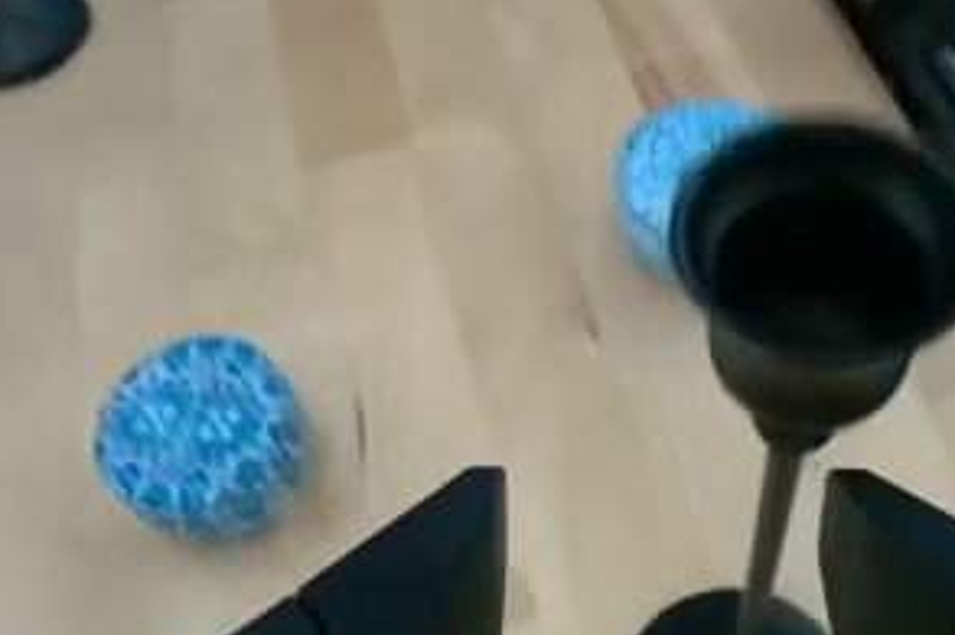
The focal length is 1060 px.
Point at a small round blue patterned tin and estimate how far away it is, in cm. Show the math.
Pixel: (203, 431)
Opposite edges: (133, 511), (276, 368)
Apparent span = sqrt((276 - 133)**2 + (511 - 368)**2) = 202 px
True span ~ 6.1 cm
Depth = focal length * true span / apparent span = 1060 * 6.1 / 202 = 32.0 cm
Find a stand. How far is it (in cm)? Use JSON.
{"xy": [826, 236], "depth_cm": 12.2}
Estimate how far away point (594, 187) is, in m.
0.421
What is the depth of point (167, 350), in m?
0.350
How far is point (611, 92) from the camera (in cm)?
44.6
